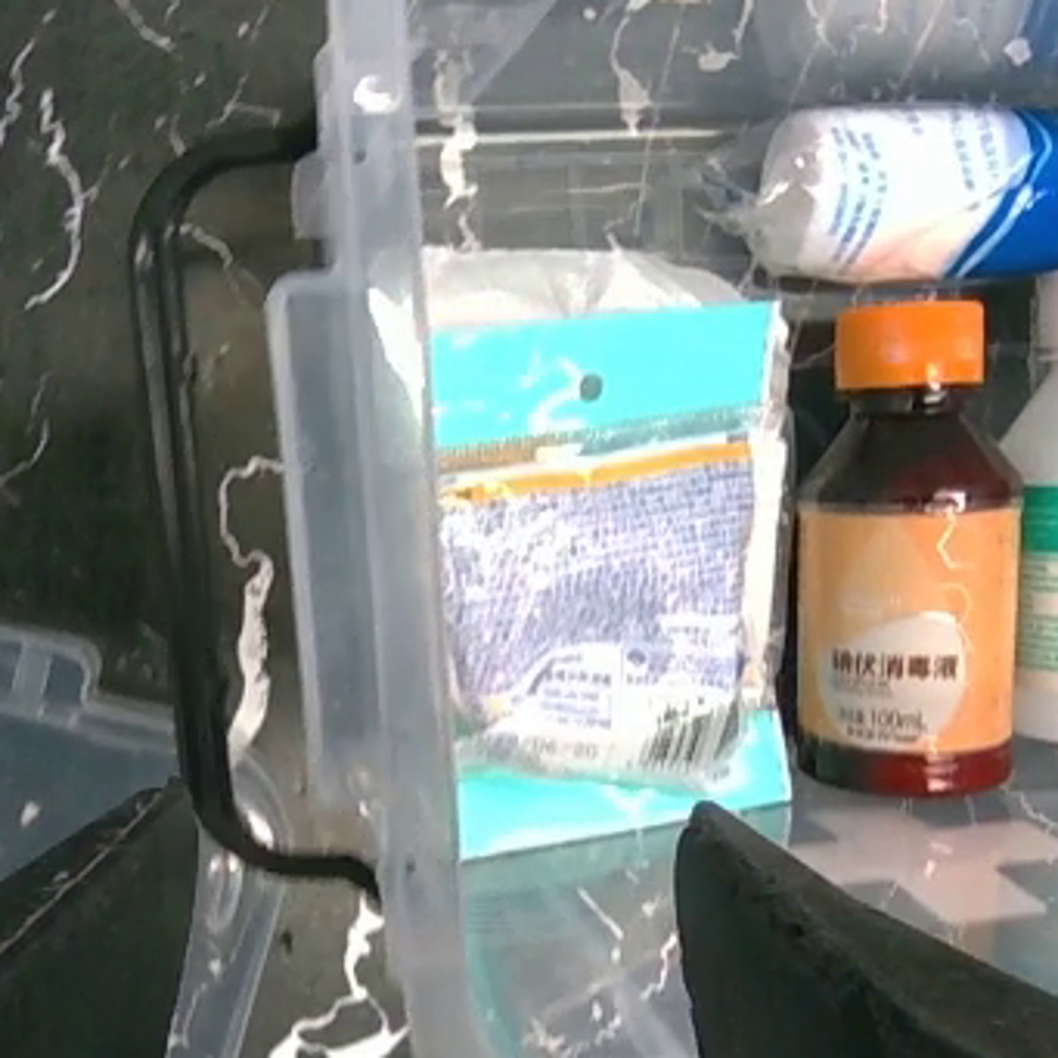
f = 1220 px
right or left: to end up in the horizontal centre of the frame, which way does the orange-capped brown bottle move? left
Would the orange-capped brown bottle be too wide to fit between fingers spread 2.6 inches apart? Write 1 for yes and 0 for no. 0
